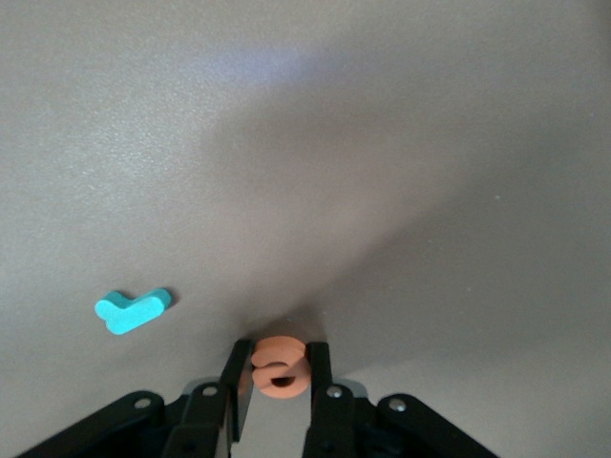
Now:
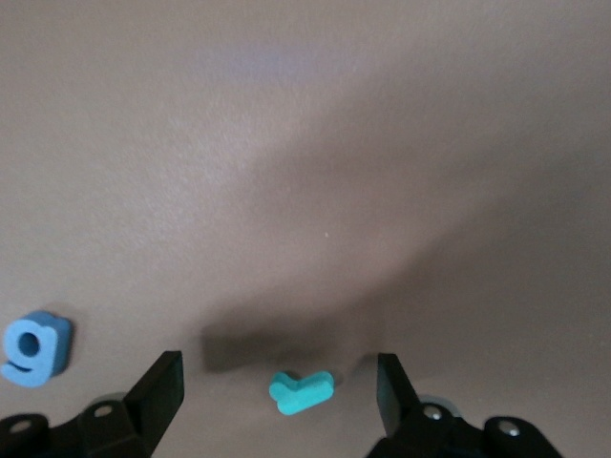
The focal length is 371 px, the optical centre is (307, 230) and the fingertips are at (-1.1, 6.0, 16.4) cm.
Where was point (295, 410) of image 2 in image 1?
[126, 330]
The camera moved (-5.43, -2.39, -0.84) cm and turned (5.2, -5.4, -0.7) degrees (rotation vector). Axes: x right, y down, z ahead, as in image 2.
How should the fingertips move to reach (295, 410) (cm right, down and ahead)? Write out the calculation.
In image 1: (126, 330)
Lens distortion: small
With the camera's turn undone = (126, 330) rotated by (-5.2, 5.4, 0.7) degrees = (162, 360)
Shift in x = 162 - 295 = -133 px
Pixels from centre = 162 - 307 = -145 px
Depth = (focal length × move right - pixels from centre × move ahead) / shift = (371 × (-5.43) - (-145) × (-0.84)) / (-133) = (-2014.53 - 121.8) / (-133) = -2136.33 / (-133) = 16.1 cm
Right of the camera = (x - centre x) × depth / focal length = (295 - 307) × 16.1 / 371 = -0.5 cm
Down from the camera = (y - centre y) × depth / focal length = (410 - 230) × 16.1 / 371 = 7.8 cm
From the fingertips = (right, down, depth) - fingertips = (-0.5, 7.8, 16.1) - (-1.1, 6.0, 16.4) = (0.6, 1.8, -0.3) cm
Would closing now pinch that exact spot? no
